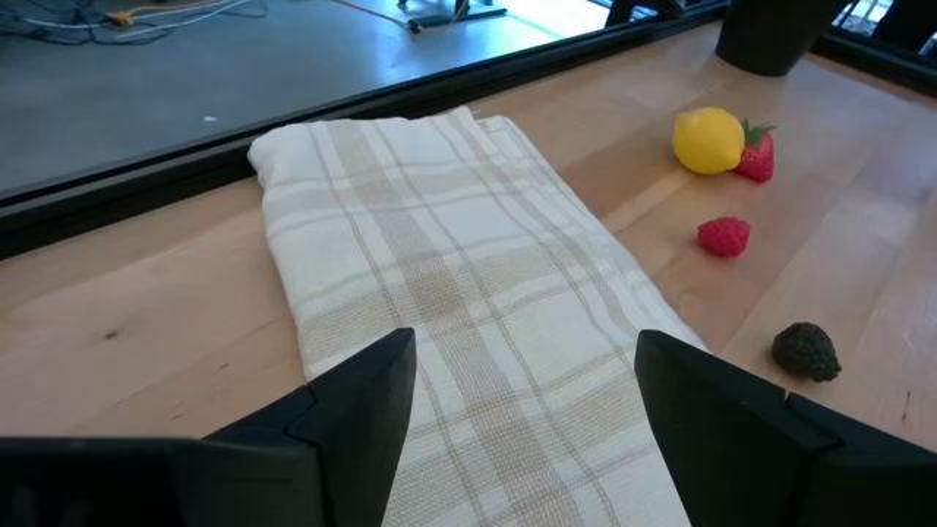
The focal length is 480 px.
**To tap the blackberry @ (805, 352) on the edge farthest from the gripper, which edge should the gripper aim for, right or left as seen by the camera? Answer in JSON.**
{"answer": "right"}

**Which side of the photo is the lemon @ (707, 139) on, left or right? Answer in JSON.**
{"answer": "right"}

